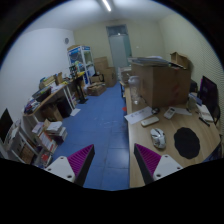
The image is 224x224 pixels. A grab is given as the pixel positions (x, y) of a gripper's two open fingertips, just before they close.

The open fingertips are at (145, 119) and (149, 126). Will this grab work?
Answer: Yes

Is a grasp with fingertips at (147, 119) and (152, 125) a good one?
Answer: Yes

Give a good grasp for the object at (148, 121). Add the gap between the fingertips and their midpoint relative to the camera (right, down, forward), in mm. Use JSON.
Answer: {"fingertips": [[148, 118], [152, 125]], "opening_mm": 71, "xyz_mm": [233, 62, 498]}

